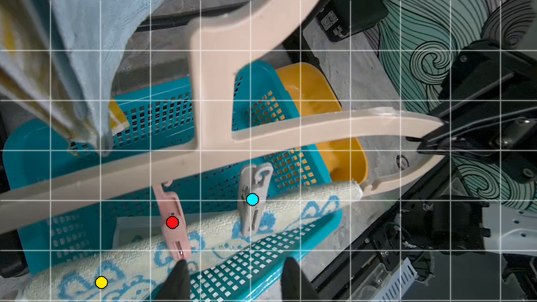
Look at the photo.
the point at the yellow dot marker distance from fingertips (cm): 13.2
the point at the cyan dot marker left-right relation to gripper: right
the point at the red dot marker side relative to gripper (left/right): left
